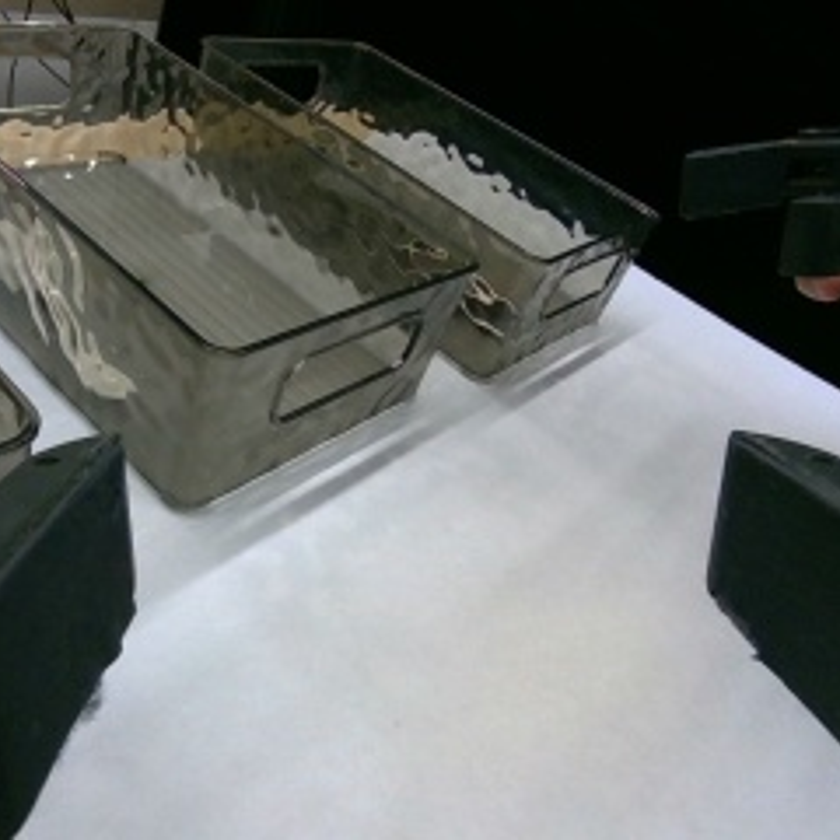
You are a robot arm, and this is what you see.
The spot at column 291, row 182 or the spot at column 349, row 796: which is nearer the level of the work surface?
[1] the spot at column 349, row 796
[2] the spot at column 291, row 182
1

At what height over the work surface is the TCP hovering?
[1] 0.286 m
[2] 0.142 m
2

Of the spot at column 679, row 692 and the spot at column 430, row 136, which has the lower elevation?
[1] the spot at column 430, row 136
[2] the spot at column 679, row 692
2

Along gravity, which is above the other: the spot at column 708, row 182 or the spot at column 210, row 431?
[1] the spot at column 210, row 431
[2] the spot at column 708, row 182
2

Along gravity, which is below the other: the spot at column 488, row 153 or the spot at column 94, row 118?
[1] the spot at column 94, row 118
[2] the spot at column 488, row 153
1

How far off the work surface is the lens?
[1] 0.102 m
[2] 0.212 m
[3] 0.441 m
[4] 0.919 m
2

